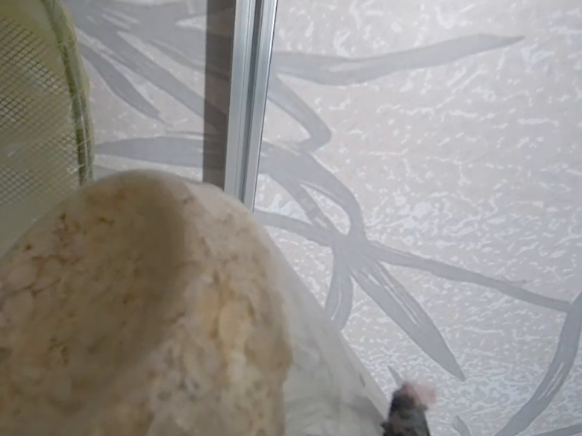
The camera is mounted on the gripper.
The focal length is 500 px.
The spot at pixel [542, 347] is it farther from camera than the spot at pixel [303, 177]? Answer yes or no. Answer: yes
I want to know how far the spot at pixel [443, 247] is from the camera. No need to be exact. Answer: 563 mm
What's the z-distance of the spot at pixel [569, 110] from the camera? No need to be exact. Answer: 461 mm
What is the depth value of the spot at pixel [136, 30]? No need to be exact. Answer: 395 mm
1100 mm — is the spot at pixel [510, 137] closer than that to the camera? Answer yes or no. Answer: yes
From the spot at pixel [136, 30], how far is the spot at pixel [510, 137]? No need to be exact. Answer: 335 mm
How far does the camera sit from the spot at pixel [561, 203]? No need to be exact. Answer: 527 mm
